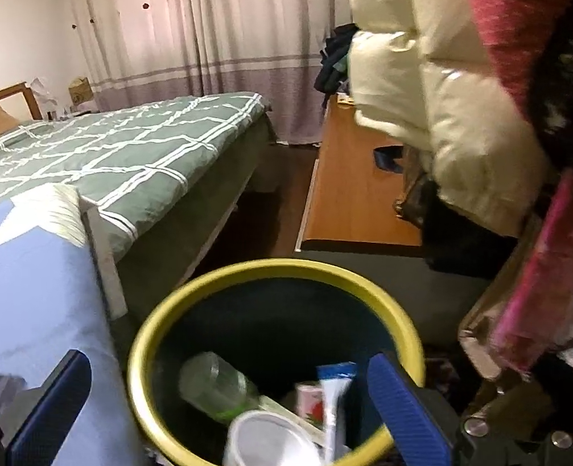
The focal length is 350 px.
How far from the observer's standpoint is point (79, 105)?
118.29 inches

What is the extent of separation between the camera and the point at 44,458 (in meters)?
0.058

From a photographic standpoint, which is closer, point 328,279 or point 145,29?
point 328,279

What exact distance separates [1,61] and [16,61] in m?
0.182

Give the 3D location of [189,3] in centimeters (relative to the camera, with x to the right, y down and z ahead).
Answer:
(-74.8, -203.2, 249.7)

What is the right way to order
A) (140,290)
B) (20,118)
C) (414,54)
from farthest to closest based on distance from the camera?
(20,118) → (140,290) → (414,54)

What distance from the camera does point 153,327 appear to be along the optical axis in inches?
11.15

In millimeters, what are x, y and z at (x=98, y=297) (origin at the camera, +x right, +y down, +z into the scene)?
(-172, 59, 285)

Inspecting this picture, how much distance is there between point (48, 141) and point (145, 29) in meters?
1.571

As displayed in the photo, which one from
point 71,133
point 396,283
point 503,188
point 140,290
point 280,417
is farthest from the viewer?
point 71,133

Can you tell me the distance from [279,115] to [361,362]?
9.095ft

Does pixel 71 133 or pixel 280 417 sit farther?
pixel 71 133

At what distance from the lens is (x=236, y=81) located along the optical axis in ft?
9.155

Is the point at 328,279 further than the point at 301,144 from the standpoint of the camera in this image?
No

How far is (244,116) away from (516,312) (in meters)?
1.636

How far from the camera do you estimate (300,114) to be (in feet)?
9.319

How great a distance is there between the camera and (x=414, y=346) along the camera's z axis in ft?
0.860

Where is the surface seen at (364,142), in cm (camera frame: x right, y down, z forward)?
(27.1, -30.8, 114.9)

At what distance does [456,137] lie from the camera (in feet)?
0.800

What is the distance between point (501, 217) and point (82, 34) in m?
3.821

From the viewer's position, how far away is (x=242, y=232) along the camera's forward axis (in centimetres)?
195.4

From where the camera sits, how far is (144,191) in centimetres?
89.5

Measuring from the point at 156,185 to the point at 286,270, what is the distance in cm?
71.1
